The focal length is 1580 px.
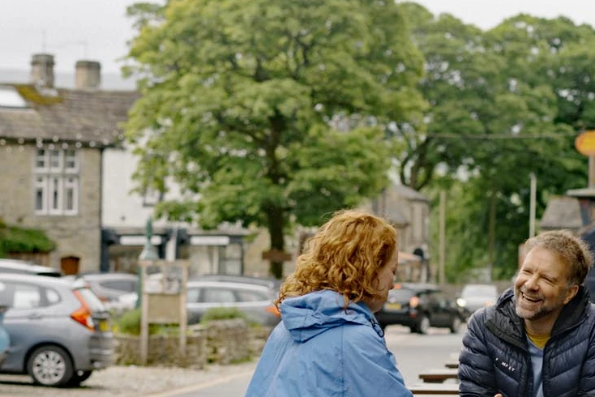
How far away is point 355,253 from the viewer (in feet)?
17.2

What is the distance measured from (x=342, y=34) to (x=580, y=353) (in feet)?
153

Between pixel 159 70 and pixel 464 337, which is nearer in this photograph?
pixel 464 337

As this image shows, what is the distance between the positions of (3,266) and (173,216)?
2009 centimetres

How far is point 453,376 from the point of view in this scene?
1180 cm

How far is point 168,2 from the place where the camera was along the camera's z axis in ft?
191

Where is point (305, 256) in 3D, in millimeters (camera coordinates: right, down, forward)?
(26, 195, 5327)

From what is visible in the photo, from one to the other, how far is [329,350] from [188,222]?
5056cm

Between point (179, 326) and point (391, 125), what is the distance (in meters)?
36.3

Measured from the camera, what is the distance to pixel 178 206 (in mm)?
52654

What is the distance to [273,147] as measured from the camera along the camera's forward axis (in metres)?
52.1

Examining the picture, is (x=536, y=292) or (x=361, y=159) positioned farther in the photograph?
(x=361, y=159)

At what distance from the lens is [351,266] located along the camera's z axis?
17.1ft

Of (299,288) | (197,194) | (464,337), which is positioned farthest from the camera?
(197,194)

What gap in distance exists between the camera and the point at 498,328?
6186 mm

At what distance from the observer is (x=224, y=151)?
51707 millimetres

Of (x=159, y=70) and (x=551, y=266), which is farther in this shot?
(x=159, y=70)

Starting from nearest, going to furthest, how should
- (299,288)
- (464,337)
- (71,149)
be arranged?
1. (299,288)
2. (464,337)
3. (71,149)

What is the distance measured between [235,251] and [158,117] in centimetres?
2050

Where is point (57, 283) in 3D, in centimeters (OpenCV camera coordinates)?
(-354, 126, 2351)

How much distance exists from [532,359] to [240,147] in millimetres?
45584

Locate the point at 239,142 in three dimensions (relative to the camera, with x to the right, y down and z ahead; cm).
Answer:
(-187, -182, 5163)

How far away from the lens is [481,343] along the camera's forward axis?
6.23 meters
